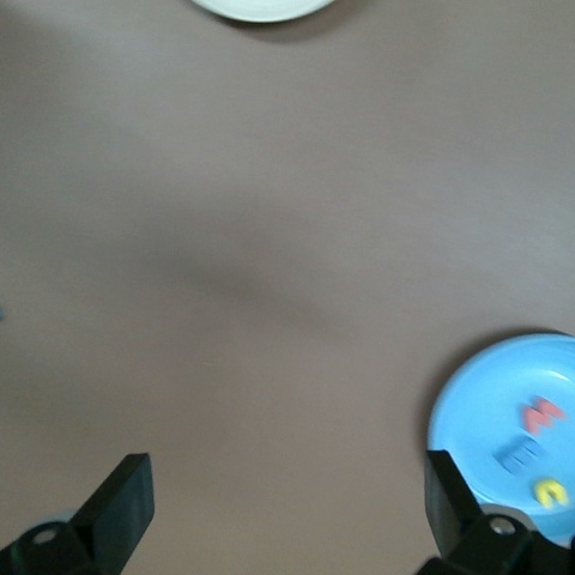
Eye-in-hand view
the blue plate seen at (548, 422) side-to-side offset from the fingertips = 8.7 inches right
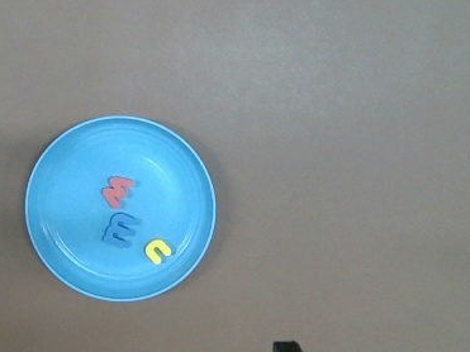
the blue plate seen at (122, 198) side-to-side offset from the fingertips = 1.1 inches left
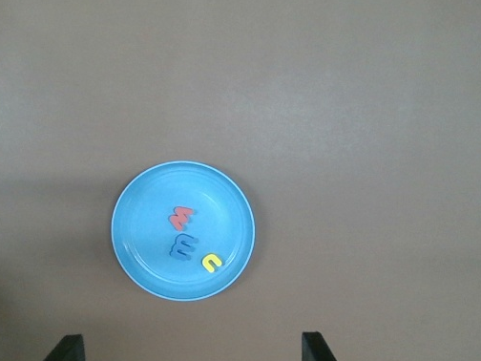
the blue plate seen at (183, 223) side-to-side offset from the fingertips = 1.4 inches left
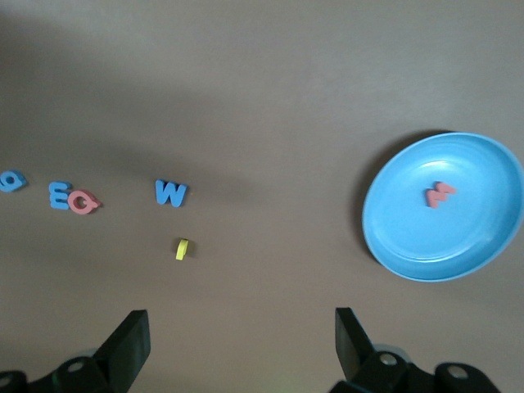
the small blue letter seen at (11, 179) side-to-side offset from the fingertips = 12.4 inches left
